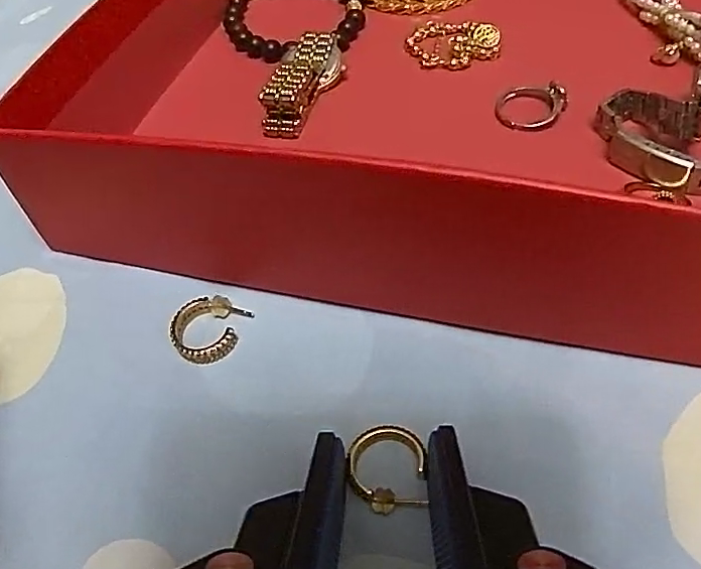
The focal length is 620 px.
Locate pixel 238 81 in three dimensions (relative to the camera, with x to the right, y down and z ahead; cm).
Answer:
(-4.1, -7.4, 21.5)

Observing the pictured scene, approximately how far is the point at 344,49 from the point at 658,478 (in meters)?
0.18

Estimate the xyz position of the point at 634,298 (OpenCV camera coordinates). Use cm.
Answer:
(5.7, 0.3, 11.6)

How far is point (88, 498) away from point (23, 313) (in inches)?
2.53

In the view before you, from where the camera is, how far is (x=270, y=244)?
0.455 feet

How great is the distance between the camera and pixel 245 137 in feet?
0.64

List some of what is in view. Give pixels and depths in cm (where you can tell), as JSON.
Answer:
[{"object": "shallow red cardboard tray", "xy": [484, 280], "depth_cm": 12.6}, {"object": "beaded gold hoop earring", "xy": [204, 330]}, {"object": "plain gold hoop earring", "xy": [384, 456]}]

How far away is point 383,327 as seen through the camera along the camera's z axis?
0.15m

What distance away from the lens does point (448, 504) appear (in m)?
0.10

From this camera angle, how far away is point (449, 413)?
132 mm

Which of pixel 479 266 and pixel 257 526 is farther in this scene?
pixel 479 266

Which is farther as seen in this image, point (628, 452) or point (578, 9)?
point (578, 9)

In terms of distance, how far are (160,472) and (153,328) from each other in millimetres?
40

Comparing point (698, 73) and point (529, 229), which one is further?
point (698, 73)

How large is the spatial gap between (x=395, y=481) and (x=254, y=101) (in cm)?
13.9

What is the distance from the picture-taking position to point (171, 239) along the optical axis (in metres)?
0.15

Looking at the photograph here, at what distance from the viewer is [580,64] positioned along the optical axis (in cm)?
20.1

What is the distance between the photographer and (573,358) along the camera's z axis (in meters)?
0.14
